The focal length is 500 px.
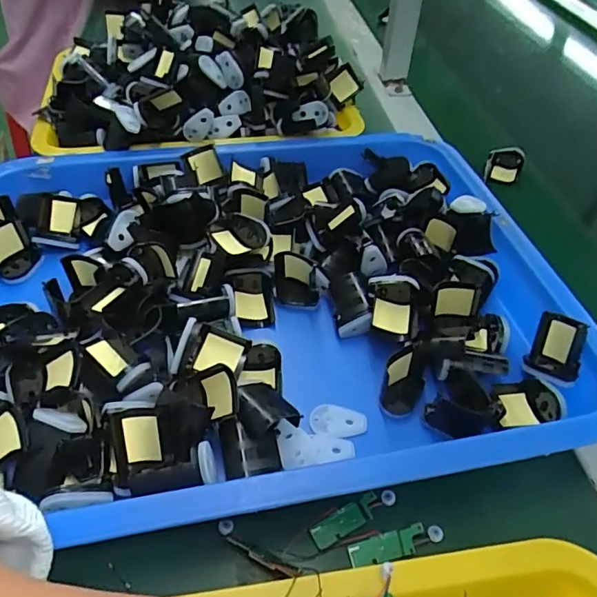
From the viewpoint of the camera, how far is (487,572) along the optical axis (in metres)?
0.238

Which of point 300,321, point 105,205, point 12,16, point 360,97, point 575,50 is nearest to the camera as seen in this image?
point 300,321

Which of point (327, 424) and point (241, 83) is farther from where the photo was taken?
point (241, 83)

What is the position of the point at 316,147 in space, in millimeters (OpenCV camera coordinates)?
(17, -145, 479)

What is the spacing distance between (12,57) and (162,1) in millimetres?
646

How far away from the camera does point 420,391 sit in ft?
1.062

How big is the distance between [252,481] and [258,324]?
0.464ft

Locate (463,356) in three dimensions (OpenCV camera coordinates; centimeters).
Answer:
(10.6, 3.7, 31.9)

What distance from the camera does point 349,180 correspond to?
47.9 centimetres

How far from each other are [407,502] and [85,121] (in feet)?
1.458

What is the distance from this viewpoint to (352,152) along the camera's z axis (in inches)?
19.07

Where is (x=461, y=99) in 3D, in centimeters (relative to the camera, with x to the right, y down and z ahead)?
(51.0, -62.3, 156.2)

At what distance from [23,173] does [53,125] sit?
0.291 ft

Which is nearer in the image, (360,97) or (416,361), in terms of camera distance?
(416,361)

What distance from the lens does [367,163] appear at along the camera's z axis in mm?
491

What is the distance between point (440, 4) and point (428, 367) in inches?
47.70

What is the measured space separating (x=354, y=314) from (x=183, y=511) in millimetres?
176

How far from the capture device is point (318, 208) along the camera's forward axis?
430mm

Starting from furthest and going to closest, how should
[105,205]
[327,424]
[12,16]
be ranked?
[12,16] > [105,205] > [327,424]

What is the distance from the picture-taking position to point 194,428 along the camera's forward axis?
0.281m

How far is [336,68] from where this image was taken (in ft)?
1.771

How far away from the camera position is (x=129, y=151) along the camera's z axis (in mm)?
464

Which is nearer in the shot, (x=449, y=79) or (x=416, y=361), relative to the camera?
(x=416, y=361)
